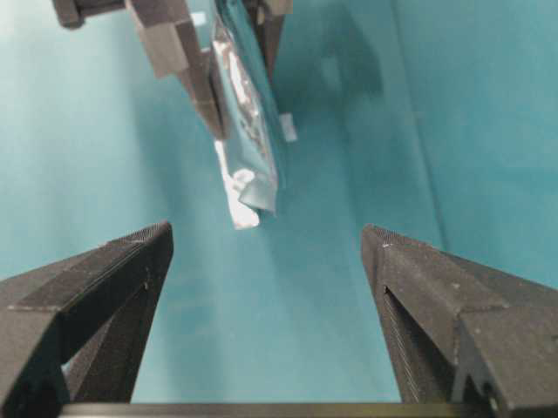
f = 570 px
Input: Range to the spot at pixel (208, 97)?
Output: 29.8 cm.
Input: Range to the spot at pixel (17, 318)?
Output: 8.7 cm.
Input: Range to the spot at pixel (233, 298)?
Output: 35.4 cm.
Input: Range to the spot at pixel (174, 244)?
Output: 35.3 cm.
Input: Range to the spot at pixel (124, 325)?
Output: 12.8 cm.
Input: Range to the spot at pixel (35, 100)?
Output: 35.2 cm.
